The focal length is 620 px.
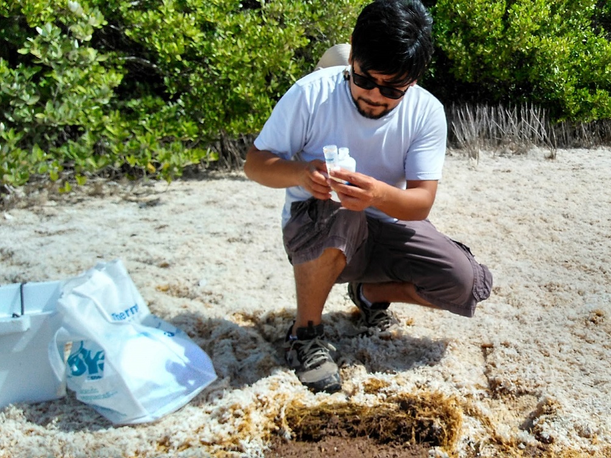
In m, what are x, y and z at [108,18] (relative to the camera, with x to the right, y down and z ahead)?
(-1.38, -1.48, 4.36)

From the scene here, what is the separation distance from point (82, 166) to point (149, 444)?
226 cm

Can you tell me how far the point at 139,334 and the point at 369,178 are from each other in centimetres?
87

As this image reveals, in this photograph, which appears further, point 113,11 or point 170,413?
point 113,11

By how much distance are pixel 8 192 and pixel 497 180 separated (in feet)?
9.92

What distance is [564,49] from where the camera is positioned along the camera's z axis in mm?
4810

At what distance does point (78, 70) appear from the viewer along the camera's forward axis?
373cm

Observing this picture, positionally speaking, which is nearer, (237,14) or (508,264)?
(508,264)

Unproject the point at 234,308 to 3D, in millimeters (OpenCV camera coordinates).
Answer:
(-297, 336, 2619)

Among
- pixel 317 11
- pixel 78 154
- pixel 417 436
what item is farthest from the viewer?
pixel 317 11

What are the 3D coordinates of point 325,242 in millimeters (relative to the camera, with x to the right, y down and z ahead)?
(65, 43, 2047)

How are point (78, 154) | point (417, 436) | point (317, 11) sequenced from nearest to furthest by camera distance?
1. point (417, 436)
2. point (78, 154)
3. point (317, 11)

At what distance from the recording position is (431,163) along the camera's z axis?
2102 mm

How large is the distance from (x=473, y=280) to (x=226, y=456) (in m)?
1.03

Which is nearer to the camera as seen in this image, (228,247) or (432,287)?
(432,287)

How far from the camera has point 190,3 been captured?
161 inches

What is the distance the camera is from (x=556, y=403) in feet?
6.28

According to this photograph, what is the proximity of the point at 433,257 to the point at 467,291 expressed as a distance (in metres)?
0.16

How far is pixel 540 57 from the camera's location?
492 centimetres

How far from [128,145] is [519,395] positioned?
8.85ft

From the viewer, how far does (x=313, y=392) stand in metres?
2.04

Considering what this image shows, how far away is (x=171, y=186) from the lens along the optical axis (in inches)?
163

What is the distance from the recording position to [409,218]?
207 cm
